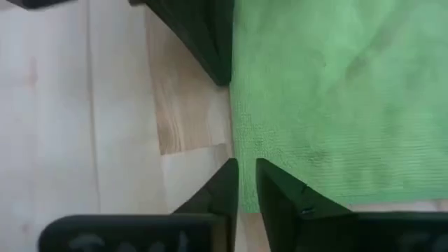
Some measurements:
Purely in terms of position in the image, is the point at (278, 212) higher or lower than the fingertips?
lower
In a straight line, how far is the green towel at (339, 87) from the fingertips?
0.090 m
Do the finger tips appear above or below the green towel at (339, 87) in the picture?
below
